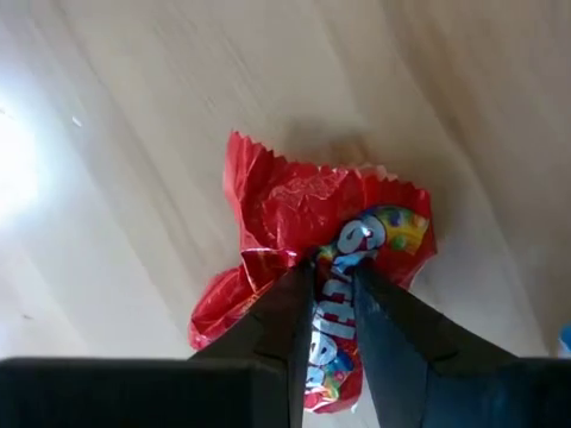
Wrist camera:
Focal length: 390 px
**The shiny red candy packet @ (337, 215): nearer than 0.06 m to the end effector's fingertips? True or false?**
True

